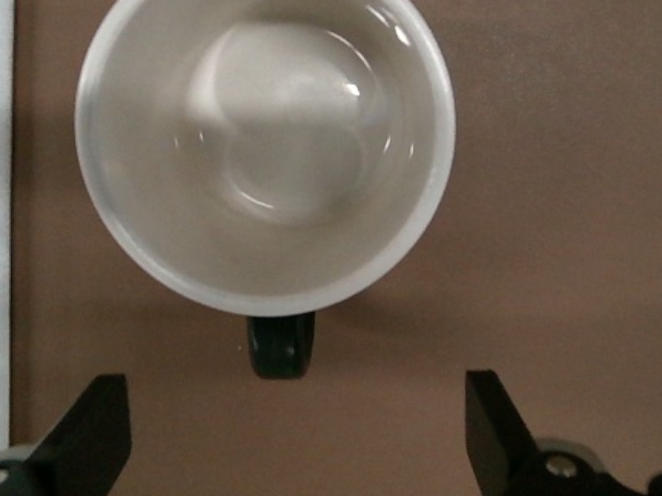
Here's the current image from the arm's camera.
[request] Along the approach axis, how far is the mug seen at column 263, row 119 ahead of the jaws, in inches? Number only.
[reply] 3.0
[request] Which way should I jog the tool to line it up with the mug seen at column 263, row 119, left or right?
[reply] left
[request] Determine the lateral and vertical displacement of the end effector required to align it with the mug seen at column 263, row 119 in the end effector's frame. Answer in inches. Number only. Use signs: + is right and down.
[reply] (-0.7, -2.8)
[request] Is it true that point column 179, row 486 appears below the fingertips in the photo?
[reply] yes
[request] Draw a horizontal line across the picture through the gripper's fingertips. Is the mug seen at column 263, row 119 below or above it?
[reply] above
